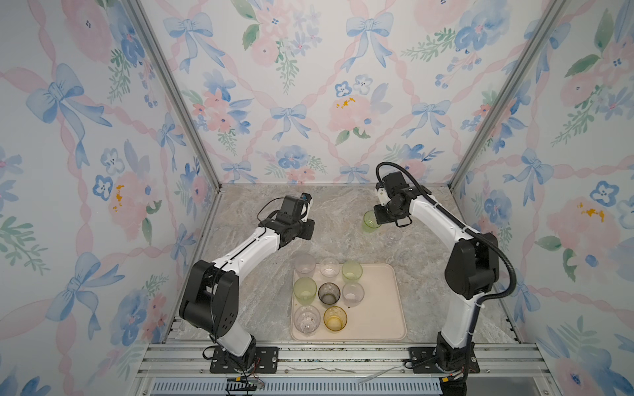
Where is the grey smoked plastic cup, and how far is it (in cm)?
(329, 293), 87.8 cm
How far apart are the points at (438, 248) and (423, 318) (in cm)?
31.2
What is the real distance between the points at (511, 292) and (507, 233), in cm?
55.6
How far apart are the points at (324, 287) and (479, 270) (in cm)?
47.0
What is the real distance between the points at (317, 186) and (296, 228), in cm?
52.7
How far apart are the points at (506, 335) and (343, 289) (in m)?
0.554
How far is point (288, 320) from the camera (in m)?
0.834
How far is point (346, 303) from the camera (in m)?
0.869
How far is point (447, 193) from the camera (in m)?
1.223
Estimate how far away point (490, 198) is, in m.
1.021
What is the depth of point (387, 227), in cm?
109.2
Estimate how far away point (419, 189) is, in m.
0.668
